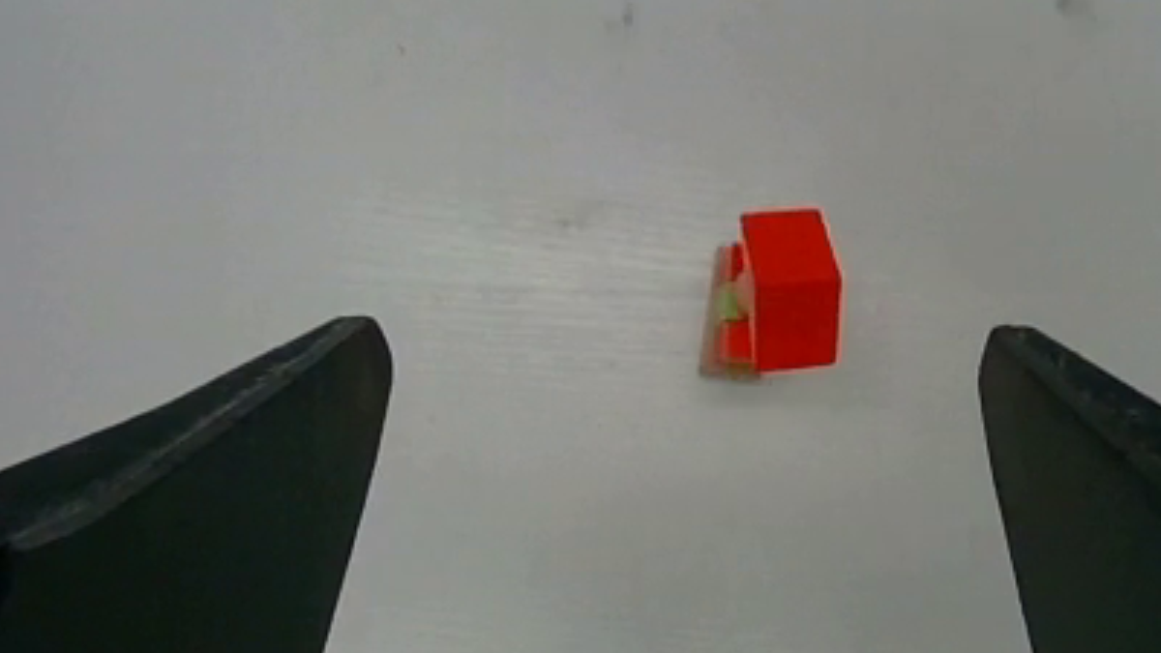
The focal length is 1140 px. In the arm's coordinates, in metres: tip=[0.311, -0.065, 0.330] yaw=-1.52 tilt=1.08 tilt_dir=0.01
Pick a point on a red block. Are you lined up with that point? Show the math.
Red block: at (790, 259)
Going straight down, the gripper lands at: (647, 412)
Error right in the picture ≈ 0.038 m
Error up in the picture ≈ 0.040 m
Picture right, in the arm's axes = (cos(yaw), sin(yaw)) = (cos(-1.52), sin(-1.52)) = (0.051, -0.999)
Picture up, in the arm's axes = (-sin(yaw), cos(yaw)) = (0.999, 0.051)
Move = error right × picture right + error up × picture up = 0.038 × (0.051, -0.999) + 0.040 × (0.999, 0.051) = (0.042, -0.036) m
Target = tip + move = (0.311, -0.065) + (0.042, -0.036) = (0.353, -0.101) m
Length of the move = √(0.042² + (-0.036)²) = 0.055 m
Lined up (within 0.02 m)? 0.055 ≥ 0.02, so no
